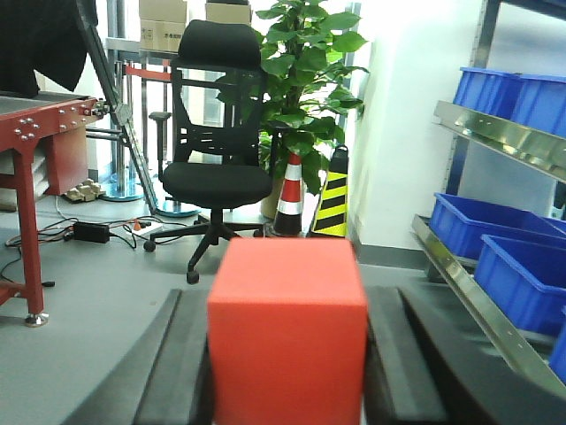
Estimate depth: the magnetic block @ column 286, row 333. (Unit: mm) Somewhere near 85 mm.
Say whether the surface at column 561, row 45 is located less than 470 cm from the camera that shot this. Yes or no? yes
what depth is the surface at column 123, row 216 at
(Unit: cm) Roughly 274 cm.
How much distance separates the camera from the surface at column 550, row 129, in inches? Roughly 49 in from the viewpoint.
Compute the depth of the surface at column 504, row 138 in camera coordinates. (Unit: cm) The camera is 136 cm from the surface at column 504, row 138.
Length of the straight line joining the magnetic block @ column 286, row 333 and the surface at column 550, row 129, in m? About 1.39 m.
